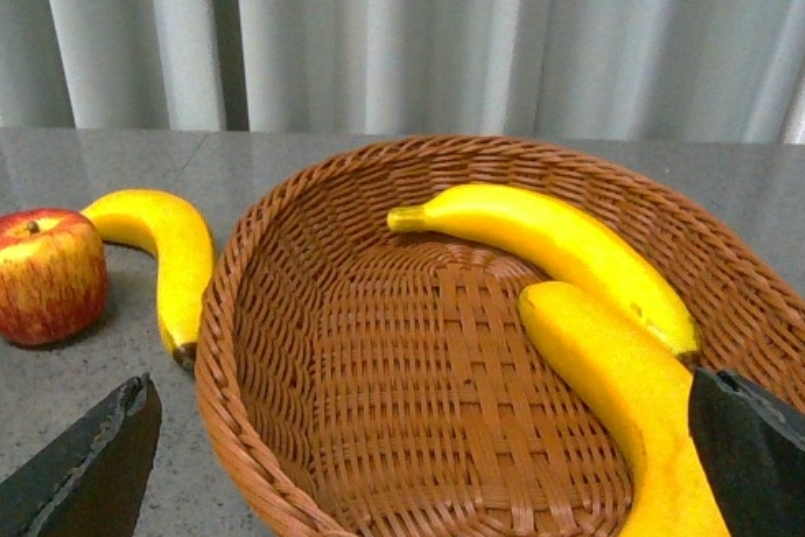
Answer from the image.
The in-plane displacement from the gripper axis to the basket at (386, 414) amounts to 0.7 centimeters to the right and 14.7 centimeters down.
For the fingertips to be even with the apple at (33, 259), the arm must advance 20.6 centimeters.
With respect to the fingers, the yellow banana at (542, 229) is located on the right.
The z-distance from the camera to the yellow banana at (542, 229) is 38.2 centimeters.
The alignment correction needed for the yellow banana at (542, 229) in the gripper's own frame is 10.2 centimeters to the right and 11.6 centimeters down.
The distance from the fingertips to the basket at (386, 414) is 20.5 centimeters.
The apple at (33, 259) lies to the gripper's left.
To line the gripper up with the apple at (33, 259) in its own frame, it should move 17.1 centimeters to the left and 10.4 centimeters down.
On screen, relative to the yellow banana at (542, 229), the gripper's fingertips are lower.
